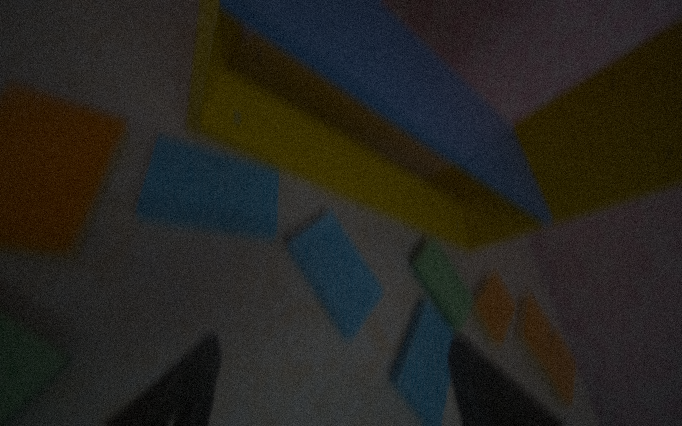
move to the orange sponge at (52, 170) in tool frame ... 8 inches left, 1 inch up and 4 inches forward
